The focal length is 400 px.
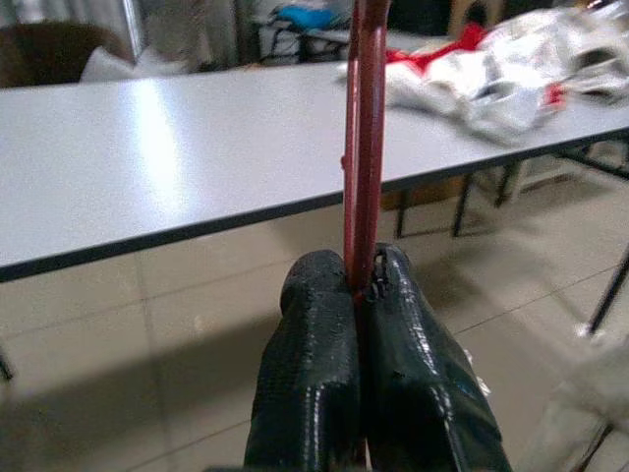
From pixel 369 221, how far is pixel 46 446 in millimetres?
1100

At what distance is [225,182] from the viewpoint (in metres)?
0.46

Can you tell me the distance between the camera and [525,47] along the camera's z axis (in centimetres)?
78.2

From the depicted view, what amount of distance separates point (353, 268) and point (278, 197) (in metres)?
0.36

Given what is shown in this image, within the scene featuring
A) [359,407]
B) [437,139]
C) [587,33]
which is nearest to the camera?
[359,407]

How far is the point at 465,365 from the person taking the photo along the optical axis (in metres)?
0.06

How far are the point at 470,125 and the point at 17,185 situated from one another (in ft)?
1.88

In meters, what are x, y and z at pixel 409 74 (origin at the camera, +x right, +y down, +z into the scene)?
(0.155, -0.279, 0.692)

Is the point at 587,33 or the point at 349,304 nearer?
the point at 349,304

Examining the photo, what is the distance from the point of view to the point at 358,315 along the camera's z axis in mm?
75

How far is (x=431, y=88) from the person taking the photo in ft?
2.17

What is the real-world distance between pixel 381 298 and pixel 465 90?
64.8 centimetres

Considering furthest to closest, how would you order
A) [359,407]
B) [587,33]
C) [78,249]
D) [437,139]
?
[587,33]
[437,139]
[78,249]
[359,407]

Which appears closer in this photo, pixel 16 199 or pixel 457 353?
pixel 457 353

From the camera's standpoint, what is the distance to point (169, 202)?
41.9 centimetres

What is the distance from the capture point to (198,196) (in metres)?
0.43

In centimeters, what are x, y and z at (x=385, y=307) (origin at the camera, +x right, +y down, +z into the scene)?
(1.2, 1.2, 7.0)

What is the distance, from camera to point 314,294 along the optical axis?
71 mm

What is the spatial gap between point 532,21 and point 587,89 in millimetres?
293

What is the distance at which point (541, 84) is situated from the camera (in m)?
0.58

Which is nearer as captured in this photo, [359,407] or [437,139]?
[359,407]

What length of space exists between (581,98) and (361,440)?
892mm

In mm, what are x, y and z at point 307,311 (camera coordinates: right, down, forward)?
(-2, 13, 68)
